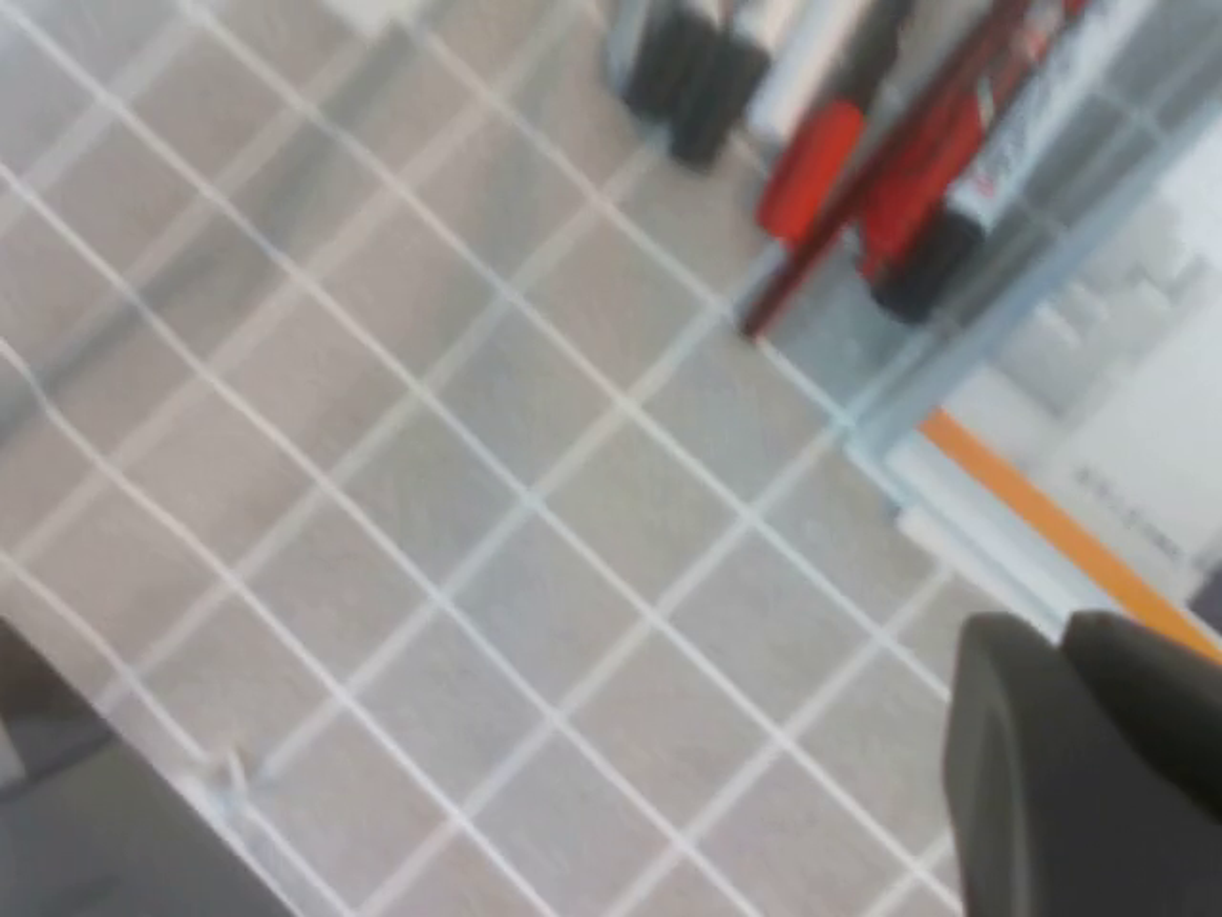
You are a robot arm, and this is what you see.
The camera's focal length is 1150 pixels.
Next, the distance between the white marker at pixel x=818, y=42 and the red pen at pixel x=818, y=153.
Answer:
roughly 1.2 inches
